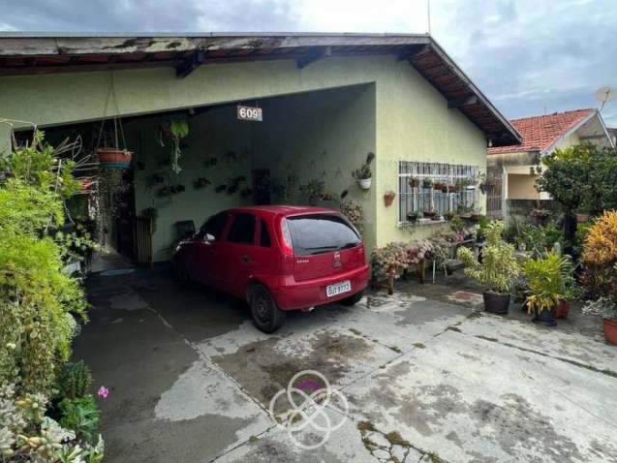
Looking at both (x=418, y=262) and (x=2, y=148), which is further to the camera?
(x=418, y=262)

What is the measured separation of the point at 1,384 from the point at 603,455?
4092mm

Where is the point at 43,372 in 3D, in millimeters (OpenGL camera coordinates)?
(-1702, -904, -2289)

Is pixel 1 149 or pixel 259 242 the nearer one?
pixel 1 149

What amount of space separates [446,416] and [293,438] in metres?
1.33

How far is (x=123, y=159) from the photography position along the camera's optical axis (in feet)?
15.1

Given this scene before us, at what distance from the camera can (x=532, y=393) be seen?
3409 mm

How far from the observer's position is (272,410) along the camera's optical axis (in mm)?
3174

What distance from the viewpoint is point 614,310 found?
15.4ft

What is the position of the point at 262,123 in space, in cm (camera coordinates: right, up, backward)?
(-127, 301, -995)

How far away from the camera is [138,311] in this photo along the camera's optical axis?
5969mm

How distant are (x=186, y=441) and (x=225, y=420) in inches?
13.8

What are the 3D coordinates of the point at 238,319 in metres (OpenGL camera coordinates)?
(-1.08, -1.36, -5.51)

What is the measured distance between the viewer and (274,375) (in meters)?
3.77

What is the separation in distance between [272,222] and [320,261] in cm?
83

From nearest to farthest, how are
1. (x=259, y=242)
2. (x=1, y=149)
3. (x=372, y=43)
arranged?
(x=1, y=149) < (x=259, y=242) < (x=372, y=43)

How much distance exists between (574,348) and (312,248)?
350 cm

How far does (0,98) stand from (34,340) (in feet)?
9.04

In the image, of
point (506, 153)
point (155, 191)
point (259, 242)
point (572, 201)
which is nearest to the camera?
point (259, 242)

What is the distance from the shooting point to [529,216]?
10163 mm

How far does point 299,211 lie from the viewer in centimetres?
505

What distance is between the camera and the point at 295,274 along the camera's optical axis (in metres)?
4.61

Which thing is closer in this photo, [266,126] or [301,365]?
[301,365]
